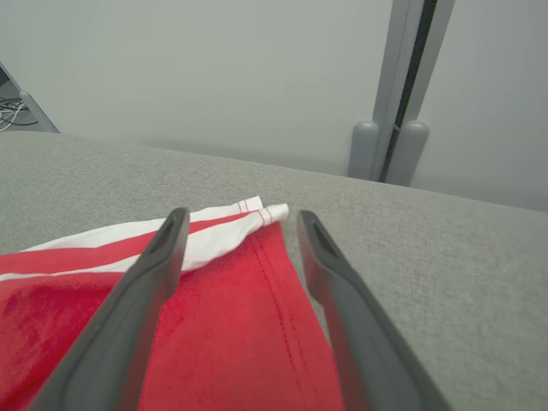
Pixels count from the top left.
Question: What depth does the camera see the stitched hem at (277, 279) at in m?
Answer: 0.164 m.

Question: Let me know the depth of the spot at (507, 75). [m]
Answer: 0.340 m.

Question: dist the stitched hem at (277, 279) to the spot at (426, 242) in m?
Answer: 0.095 m.

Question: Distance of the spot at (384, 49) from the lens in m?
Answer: 0.357 m.

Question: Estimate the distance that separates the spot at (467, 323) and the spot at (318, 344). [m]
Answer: 0.074 m.

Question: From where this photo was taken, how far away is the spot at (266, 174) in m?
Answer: 0.242 m.

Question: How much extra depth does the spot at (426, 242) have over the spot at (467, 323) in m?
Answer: 0.037 m.

